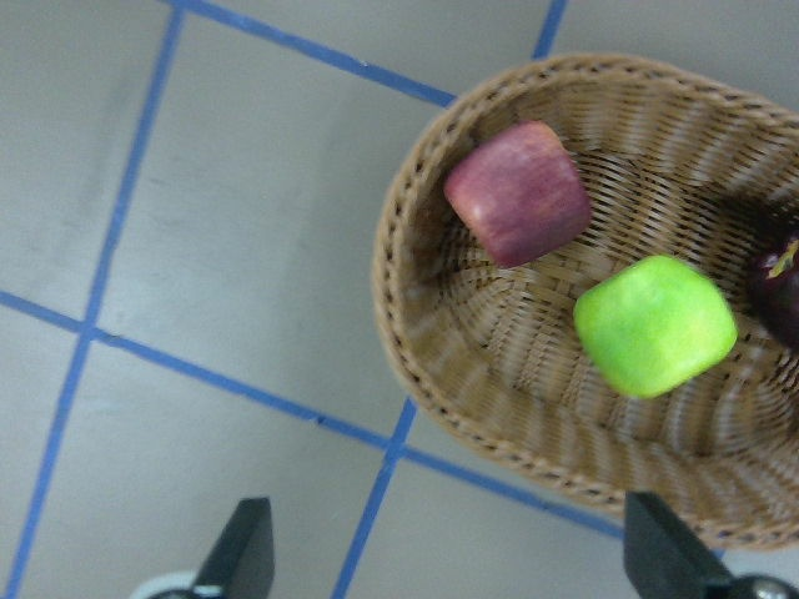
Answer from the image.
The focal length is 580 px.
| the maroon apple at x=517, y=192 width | 63 millimetres |
